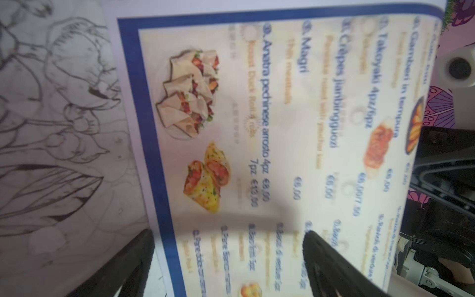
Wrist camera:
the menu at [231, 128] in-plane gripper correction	right: 1 mm / up: 56 mm
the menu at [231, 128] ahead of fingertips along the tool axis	19 mm
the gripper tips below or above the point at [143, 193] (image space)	below
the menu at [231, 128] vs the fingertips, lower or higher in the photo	higher
